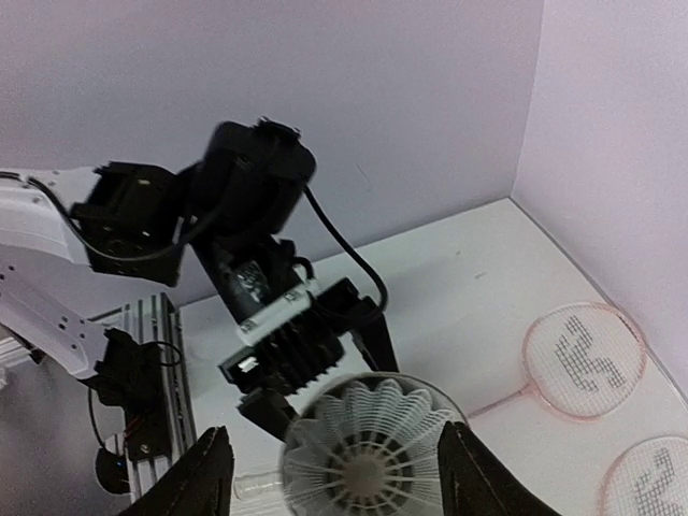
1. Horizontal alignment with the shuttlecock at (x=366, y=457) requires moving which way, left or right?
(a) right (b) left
a
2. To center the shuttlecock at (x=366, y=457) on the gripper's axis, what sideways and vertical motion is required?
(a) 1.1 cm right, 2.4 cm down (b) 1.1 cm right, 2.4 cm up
a
